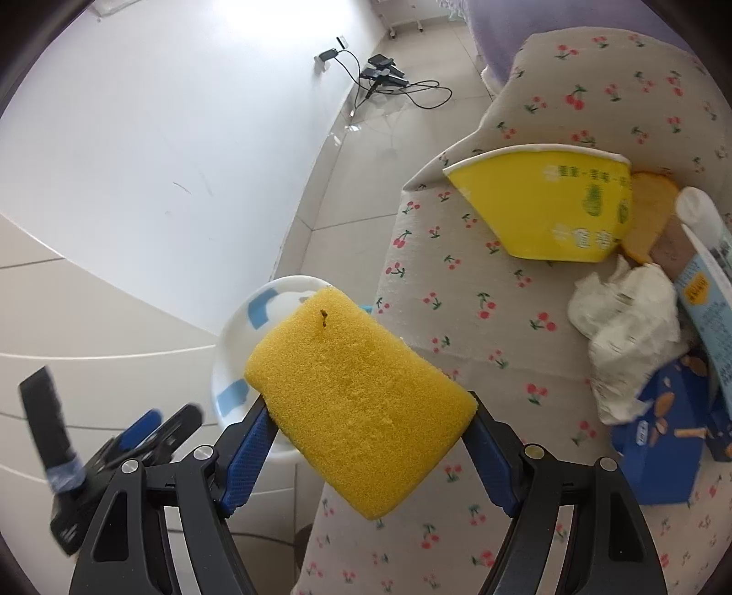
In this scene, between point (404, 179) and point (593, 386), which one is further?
point (404, 179)

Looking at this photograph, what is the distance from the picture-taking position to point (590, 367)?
132 mm

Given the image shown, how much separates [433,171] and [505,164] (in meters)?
0.097

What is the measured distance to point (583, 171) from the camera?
0.354 feet

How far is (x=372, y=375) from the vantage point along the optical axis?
3.92 inches

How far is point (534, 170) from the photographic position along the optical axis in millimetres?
124

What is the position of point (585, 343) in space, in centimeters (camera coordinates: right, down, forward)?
(13.7, 1.4, 13.8)

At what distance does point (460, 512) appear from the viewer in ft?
0.448

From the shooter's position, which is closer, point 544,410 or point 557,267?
point 544,410

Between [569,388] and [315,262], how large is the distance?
674 millimetres

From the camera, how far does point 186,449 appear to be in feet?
1.032

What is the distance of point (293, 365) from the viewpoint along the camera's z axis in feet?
0.341

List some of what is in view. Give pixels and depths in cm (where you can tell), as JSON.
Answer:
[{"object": "blue snack box", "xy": [663, 434]}, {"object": "cherry-print cloth", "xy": [458, 284], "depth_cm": 19.0}, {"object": "white plastic spoon", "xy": [697, 206]}, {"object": "crumpled white tissue", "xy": [627, 339]}, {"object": "printed leaflet", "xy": [709, 293]}, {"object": "flattened yellow paper cup", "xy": [562, 206], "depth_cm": 12.4}]

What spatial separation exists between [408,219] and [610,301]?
17.0 cm

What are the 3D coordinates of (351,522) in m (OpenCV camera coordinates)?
(-0.012, 0.139, 0.160)

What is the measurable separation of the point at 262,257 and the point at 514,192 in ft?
1.971

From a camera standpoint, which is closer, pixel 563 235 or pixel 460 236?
pixel 563 235

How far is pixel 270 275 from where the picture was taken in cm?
65.4
